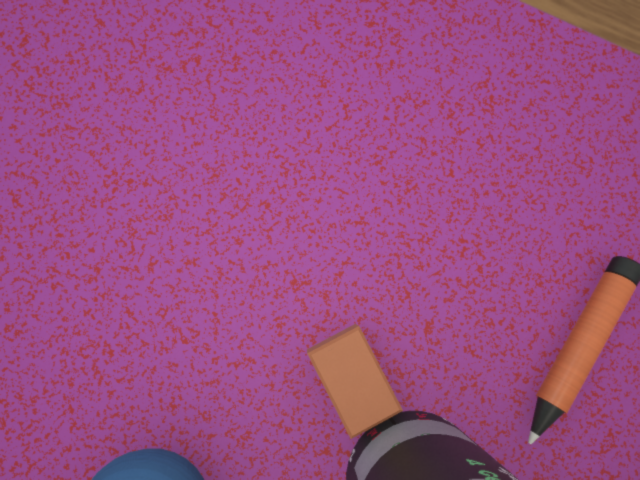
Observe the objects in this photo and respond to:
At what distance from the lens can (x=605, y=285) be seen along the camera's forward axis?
0.26m

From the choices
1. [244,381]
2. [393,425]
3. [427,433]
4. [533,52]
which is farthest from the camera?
[533,52]

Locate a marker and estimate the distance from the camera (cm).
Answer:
(584, 343), 25.2 cm

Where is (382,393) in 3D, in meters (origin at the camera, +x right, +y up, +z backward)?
(0.029, -0.070, -0.241)

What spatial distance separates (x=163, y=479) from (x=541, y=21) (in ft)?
0.95

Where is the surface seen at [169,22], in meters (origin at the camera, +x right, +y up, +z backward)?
(-0.079, 0.114, -0.275)

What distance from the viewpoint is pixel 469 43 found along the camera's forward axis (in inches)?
11.03

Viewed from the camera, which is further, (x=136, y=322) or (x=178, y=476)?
(x=136, y=322)

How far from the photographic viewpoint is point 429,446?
19.8 centimetres

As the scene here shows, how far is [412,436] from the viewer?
214 millimetres

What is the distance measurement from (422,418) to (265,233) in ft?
0.38

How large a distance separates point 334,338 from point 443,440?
67 millimetres

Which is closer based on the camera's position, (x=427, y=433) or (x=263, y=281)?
(x=427, y=433)

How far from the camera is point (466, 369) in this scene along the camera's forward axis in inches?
10.35

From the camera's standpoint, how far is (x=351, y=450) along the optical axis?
257mm

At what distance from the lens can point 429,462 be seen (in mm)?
183

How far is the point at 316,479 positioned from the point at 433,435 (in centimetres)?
7.5

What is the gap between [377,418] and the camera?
0.24 metres
